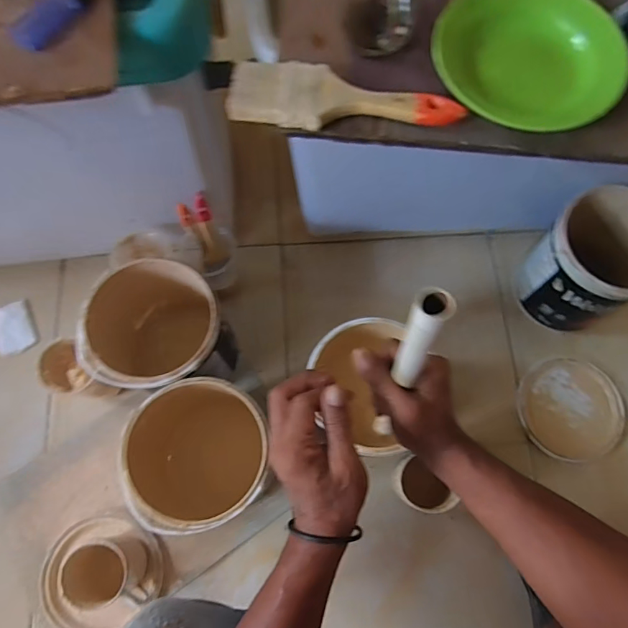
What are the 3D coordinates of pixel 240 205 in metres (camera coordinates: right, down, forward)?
(-0.138, -0.200, 0.873)

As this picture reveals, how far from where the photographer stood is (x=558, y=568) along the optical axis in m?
0.332

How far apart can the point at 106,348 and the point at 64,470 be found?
0.724ft

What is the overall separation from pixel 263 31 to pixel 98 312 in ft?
1.336

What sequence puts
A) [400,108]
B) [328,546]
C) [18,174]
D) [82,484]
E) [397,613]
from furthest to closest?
[18,174] > [82,484] > [397,613] > [400,108] > [328,546]

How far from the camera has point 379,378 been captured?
0.381 meters

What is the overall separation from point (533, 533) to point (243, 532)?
0.452 metres

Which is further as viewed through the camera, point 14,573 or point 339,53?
point 14,573

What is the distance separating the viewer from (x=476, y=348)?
764mm

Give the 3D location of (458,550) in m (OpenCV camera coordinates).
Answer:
(0.237, 0.387, 0.664)

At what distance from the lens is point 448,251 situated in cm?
83.8

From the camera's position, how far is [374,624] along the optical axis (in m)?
0.621

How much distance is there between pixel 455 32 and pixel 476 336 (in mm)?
478

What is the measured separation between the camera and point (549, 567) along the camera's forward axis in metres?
0.336

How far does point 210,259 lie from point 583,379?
0.677m

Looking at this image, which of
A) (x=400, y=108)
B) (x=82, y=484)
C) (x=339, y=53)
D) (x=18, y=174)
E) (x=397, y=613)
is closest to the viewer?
(x=400, y=108)

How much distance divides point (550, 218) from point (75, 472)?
0.915 m

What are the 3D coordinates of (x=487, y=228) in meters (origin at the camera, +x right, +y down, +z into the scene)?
(0.326, -0.155, 0.825)

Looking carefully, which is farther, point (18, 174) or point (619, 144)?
point (18, 174)

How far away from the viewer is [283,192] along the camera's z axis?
0.890 m

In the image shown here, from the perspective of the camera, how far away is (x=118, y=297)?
0.650m

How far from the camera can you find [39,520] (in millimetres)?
683
